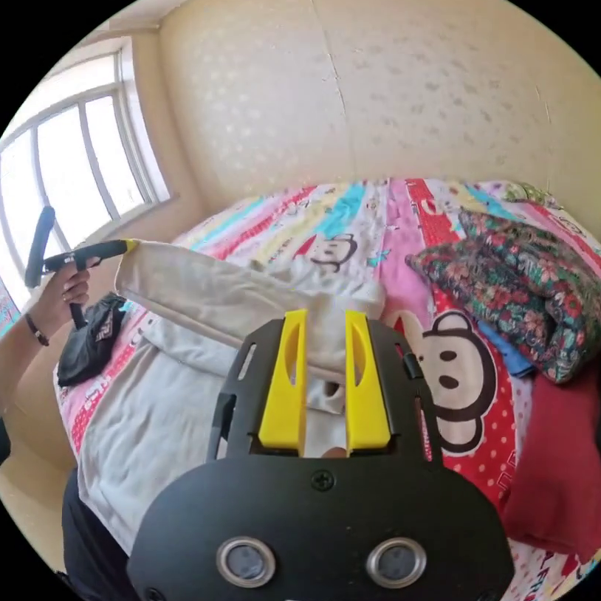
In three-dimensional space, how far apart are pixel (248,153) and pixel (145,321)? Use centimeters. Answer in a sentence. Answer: They're about 131.8 cm apart.
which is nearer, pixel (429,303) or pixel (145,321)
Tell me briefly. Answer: Looks like pixel (429,303).
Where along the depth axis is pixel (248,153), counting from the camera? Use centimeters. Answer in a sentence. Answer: Its depth is about 124.3 cm.
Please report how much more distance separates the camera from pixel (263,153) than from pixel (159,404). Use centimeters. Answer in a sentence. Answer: My estimate is 97.2 cm.
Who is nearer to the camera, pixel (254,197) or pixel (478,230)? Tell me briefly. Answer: Pixel (478,230), by the look of it.
